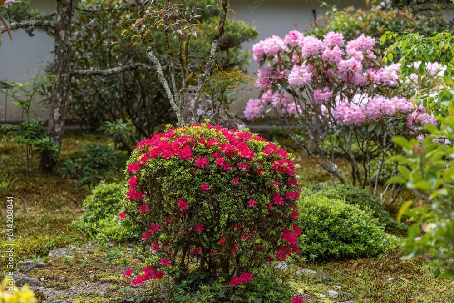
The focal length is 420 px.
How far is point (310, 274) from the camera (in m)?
3.45
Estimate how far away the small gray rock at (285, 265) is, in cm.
363.7
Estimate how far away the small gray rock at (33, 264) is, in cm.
325.8
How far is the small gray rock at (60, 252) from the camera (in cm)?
356.6
